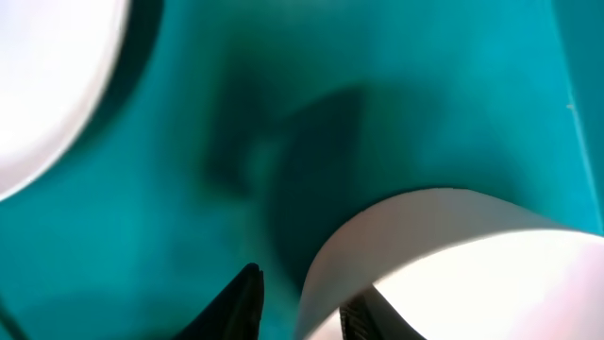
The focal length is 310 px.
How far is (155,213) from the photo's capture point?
0.384 ft

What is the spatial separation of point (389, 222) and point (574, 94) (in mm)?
78

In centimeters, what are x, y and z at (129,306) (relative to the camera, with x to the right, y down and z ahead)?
(-7.8, 6.1, 13.6)

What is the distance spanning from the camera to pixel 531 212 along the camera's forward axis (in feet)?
0.406

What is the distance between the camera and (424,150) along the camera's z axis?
11.1cm

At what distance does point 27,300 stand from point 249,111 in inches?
5.14

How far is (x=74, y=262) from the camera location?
0.125 meters

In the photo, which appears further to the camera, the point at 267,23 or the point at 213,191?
the point at 213,191

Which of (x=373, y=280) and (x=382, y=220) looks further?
(x=382, y=220)

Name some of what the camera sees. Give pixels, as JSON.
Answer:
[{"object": "bowl", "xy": [453, 255]}]

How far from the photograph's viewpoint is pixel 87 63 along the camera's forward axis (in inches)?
3.49

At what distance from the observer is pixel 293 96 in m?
0.101

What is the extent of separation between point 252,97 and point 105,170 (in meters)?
0.060

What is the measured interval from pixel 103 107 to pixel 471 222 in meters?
0.122

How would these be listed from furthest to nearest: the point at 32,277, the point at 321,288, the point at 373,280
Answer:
the point at 32,277 → the point at 321,288 → the point at 373,280

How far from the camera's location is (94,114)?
101 mm

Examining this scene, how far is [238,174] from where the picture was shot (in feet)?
0.367

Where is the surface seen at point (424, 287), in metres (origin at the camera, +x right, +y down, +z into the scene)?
(0.052, 0.050, 0.131)
